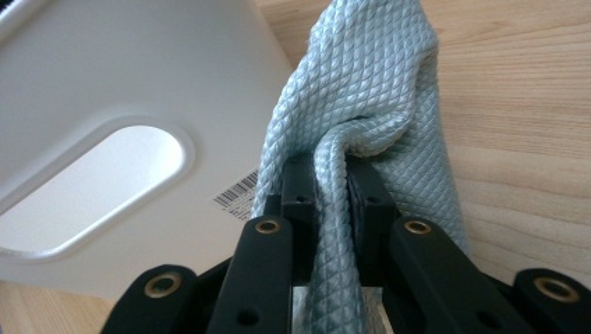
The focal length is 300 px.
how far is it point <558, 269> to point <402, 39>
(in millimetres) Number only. 104
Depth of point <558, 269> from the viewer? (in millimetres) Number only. 113
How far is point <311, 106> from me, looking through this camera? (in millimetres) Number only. 91
